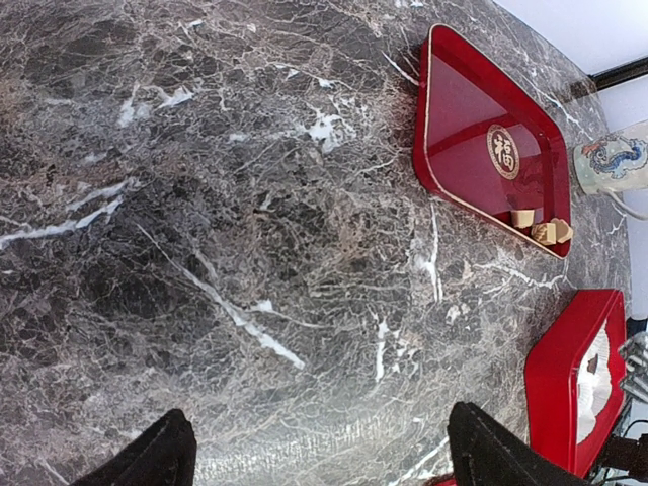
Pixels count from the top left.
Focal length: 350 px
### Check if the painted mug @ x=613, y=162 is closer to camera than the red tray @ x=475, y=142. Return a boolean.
false

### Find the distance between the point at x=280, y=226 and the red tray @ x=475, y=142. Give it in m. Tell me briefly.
Taking depth into account, the point at x=280, y=226 and the red tray @ x=475, y=142 are 0.195 metres apart.

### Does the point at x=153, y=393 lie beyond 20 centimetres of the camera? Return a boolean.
false

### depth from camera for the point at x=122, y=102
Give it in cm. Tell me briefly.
The point at x=122, y=102 has a depth from the camera of 15.5 centimetres.

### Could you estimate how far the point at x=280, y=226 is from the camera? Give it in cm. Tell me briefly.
Looking through the camera, the point at x=280, y=226 is about 18.9 centimetres away.

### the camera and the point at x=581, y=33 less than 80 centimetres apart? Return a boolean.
true

